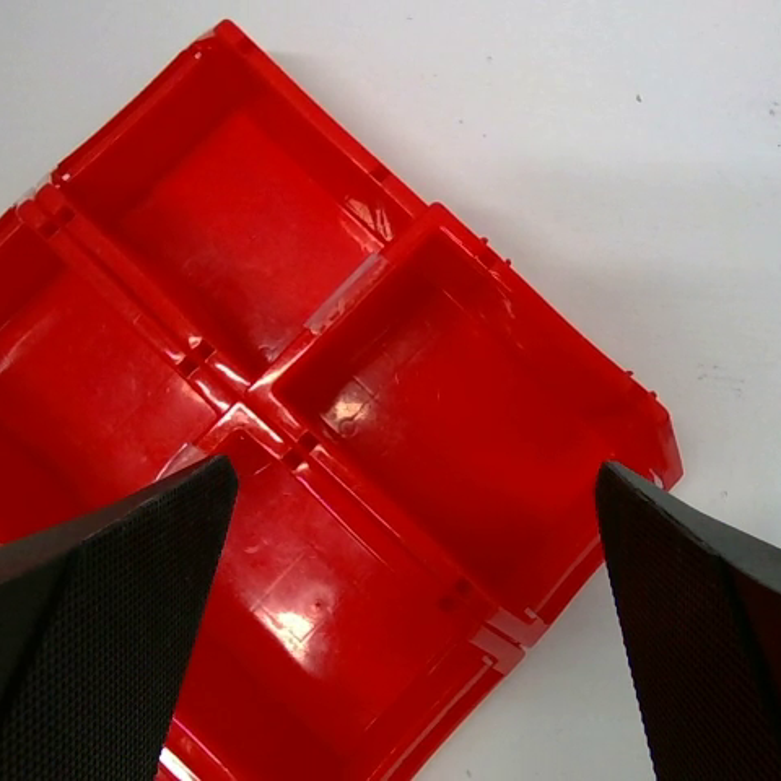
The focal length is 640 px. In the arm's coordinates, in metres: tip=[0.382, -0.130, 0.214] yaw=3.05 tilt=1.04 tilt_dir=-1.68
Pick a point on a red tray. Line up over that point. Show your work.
Red tray: at (220, 283)
Going straight down, the gripper lands at: (417, 483)
Offset right in the picture ≈ -0.113 m
Offset up in the picture ≈ 0.110 m
Picture right, in the arm's axes = (cos(yaw), sin(yaw)) = (cos(3.05), sin(3.05)) = (-0.996, 0.091)
Picture up, in the arm's axes = (-sin(yaw), cos(yaw)) = (-0.091, -0.996)
Move = offset right × picture right + offset up × picture up = -0.113 × (-0.996, 0.091) + 0.110 × (-0.091, -0.996) = (0.103, -0.120) m
Target = tip + move = (0.382, -0.130) + (0.103, -0.120) = (0.485, -0.250) m
Distance to move = √(0.103² + (-0.120)²) = 0.158 m
Lined up before the move (within 0.02 m)? 0.158 ≥ 0.02, so no
